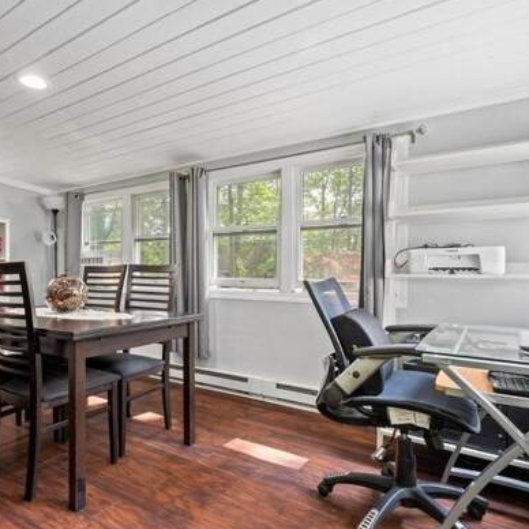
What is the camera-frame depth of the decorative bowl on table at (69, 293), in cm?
238.1
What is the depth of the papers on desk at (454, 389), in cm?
133.1
